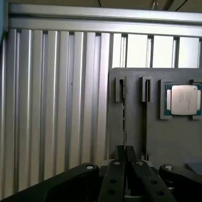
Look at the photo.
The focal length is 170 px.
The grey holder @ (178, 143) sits 24 centimetres from the camera.
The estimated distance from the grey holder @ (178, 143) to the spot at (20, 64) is 27 centimetres.
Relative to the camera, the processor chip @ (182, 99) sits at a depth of 23 centimetres.
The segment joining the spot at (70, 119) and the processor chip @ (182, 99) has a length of 17 centimetres.
